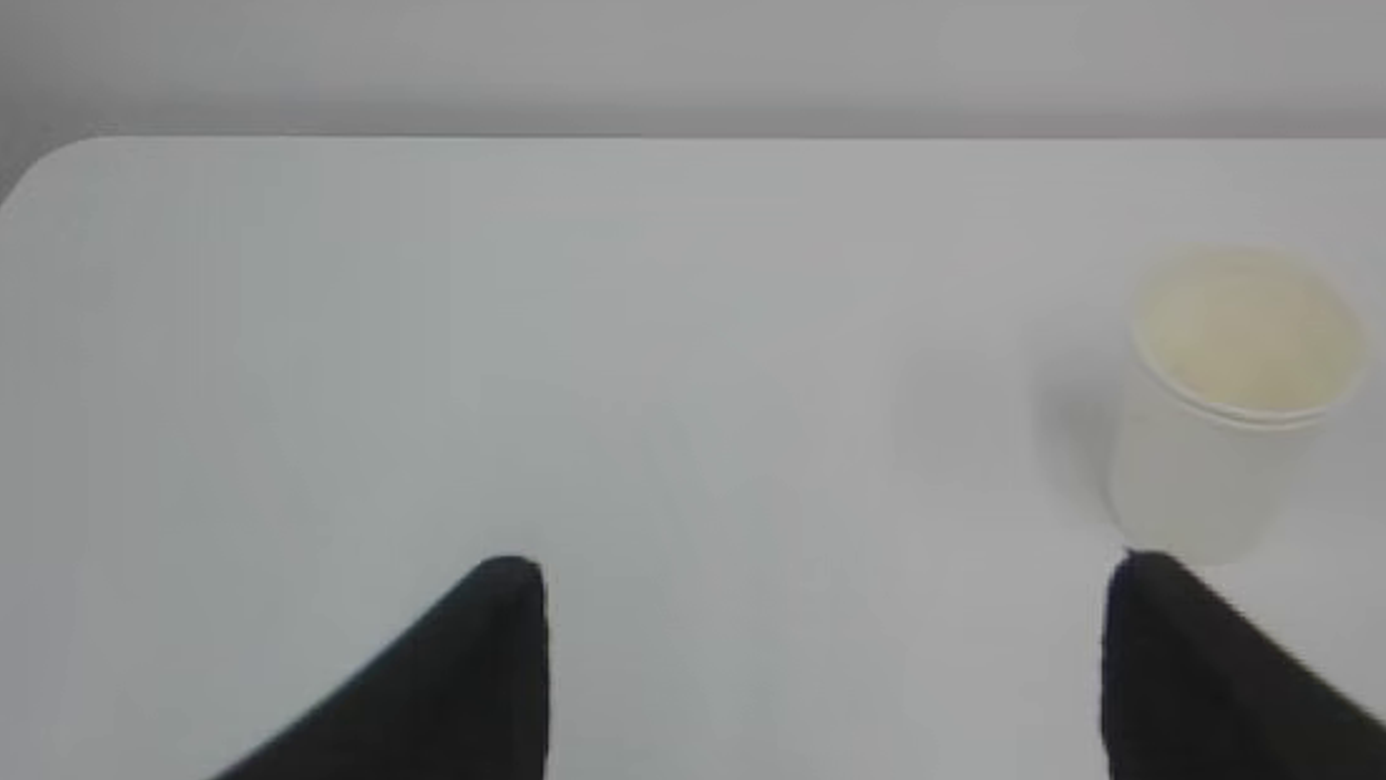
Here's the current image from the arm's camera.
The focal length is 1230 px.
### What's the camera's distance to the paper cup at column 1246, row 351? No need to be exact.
0.40 meters

